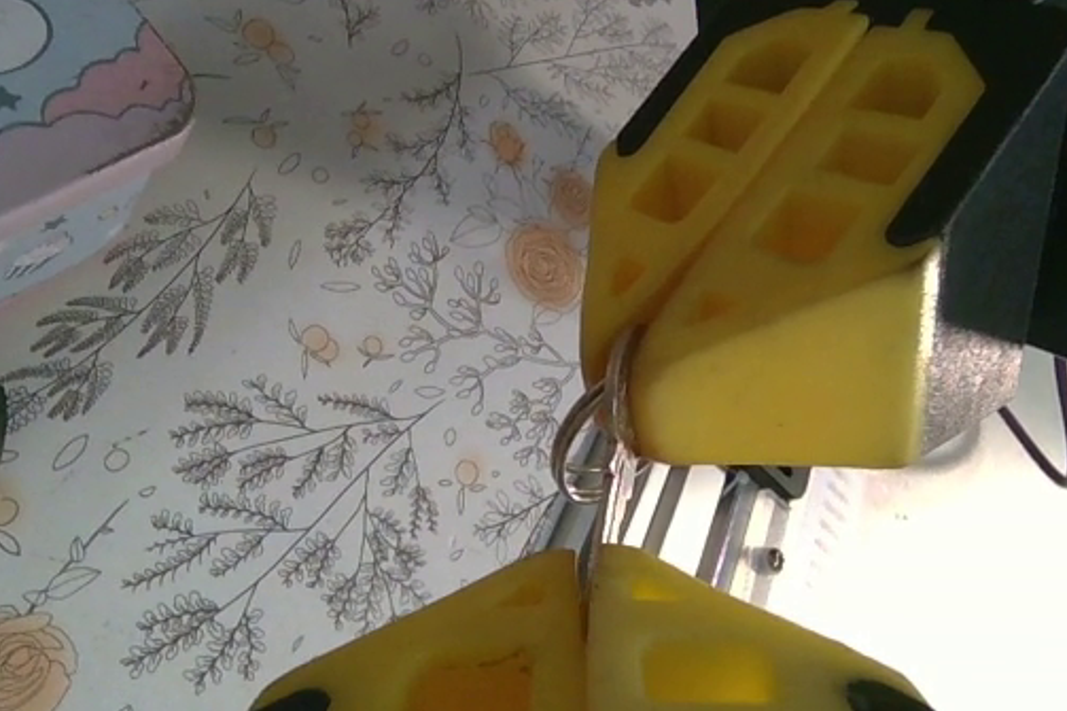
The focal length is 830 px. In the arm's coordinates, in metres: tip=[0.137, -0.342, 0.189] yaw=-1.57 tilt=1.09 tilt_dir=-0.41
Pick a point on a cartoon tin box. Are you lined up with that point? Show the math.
Cartoon tin box: at (39, 100)
Where the gripper would land if lowered vertically: (187, 678)
Offset right in the image ≈ -0.071 m
Offset up in the image ≈ 0.103 m
Image right, in the arm's axes = (cos(yaw), sin(yaw)) = (cos(-1.57), sin(-1.57)) = (0.001, -1.000)
Image up, in the arm's axes = (-sin(yaw), cos(yaw)) = (1.000, 0.001)
Move = offset right * image right + offset up * image up = -0.071 * (0.001, -1.000) + 0.103 * (1.000, 0.001) = (0.103, 0.071) m
Target = tip + move = (0.137, -0.342) + (0.103, 0.071) = (0.240, -0.271) m
Distance to move = sqrt(0.103^2 + 0.071^2) = 0.125 m
Lined up (within 0.02 m)? 0.125 >= 0.02, so no
